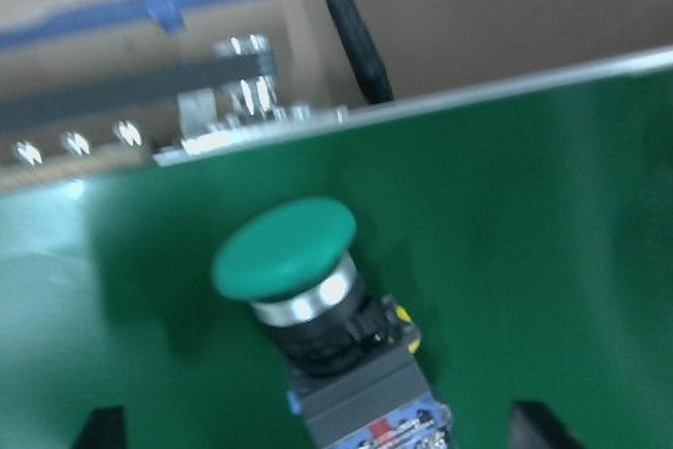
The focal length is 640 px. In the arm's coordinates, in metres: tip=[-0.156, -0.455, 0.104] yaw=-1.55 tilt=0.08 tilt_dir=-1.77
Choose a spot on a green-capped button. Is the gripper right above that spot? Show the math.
Green-capped button: pixel (288, 248)
Spot straight below the gripper: (302, 385)
Gap right in the image ≈ -0.003 m
Gap up in the image ≈ 0.040 m
Image right, in the arm's axes = (cos(yaw), sin(yaw)) = (cos(-1.55), sin(-1.55)) = (0.021, -1.000)
Image up, in the arm's axes = (-sin(yaw), cos(yaw)) = (1.000, 0.021)
Move = gap right × image right + gap up × image up = -0.003 × (0.021, -1.000) + 0.040 × (1.000, 0.021) = (0.040, 0.004) m
New position = tip + move = (-0.156, -0.455) + (0.040, 0.004) = (-0.116, -0.451) m
Distance to move = √(0.040² + 0.004²) = 0.040 m
Lined up (within 0.02 m)? 0.040 ≥ 0.02, so no
